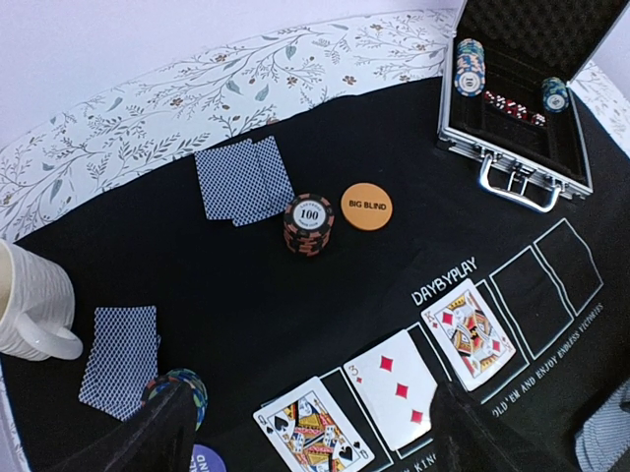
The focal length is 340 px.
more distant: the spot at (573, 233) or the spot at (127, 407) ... spot at (573, 233)
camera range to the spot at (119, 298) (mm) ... 264
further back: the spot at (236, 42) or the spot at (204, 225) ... spot at (236, 42)
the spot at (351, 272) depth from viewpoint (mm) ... 283
